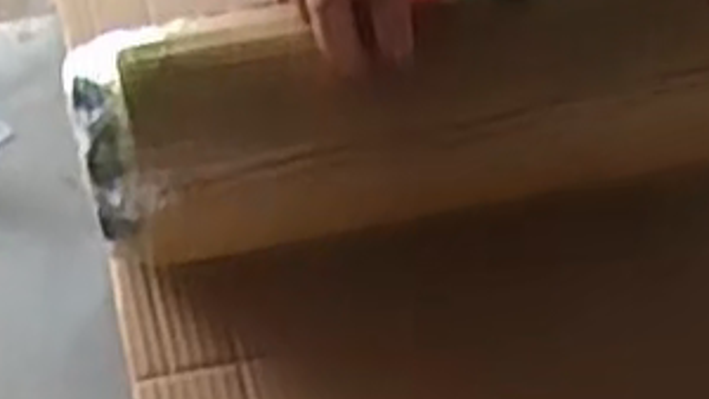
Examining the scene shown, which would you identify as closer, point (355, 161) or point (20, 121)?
point (355, 161)

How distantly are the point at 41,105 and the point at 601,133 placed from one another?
0.371 meters

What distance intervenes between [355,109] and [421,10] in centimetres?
6.5

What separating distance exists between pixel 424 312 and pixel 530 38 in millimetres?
176

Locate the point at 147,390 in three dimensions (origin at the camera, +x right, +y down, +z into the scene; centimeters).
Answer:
(-11.6, 10.7, 83.7)

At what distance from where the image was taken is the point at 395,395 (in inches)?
33.11

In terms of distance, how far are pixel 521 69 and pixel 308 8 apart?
0.120m

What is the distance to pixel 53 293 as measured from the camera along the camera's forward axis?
0.902m

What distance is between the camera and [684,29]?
33.51 inches

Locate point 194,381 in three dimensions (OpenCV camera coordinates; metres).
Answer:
(-0.090, 0.102, 0.841)

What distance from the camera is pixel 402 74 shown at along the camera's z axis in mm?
822

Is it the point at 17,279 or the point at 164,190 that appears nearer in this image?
the point at 164,190

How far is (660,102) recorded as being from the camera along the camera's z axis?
84.6 cm

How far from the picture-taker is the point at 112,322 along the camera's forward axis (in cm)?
87.4

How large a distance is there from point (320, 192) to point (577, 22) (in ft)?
0.554

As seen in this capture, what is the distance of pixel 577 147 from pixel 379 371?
169 millimetres

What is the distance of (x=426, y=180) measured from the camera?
2.747ft

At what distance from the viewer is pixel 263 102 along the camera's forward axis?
820 mm

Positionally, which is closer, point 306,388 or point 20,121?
point 306,388

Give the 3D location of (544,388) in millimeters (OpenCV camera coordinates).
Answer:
(110, 110, 863)

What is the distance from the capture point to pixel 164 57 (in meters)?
0.818
